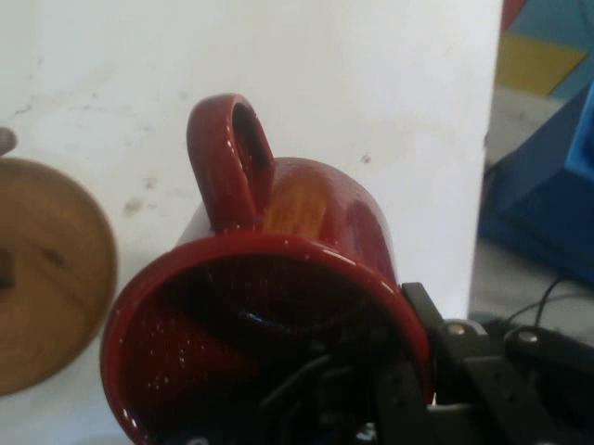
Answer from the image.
As seen in the photo, which lies farther from the camera: pixel (33,321) or pixel (466,104)?
[A] pixel (466,104)
[B] pixel (33,321)
-> [A]
Pixel (399,171) — depth?
[A] 8.8 centimeters
[B] 19.0 centimeters
[C] 41.1 centimeters
-> [C]
What's the distance to pixel (99,339) from the camera position?
[A] 66.0 centimeters
[B] 35.5 centimeters
-> [B]
How far off is pixel (99,339) from pixel (39,401)?
[A] 4.8 centimeters
[B] 1.5 centimeters
[C] 2.2 centimeters
[D] 3.2 centimeters
-> [A]
how far away is pixel (67,146) from the camera in this shot
[A] 38.9 centimeters
[B] 55.5 centimeters
-> [A]
i need the depth for pixel (39,401)
[A] 33.9 centimeters
[B] 63.3 centimeters
-> [A]
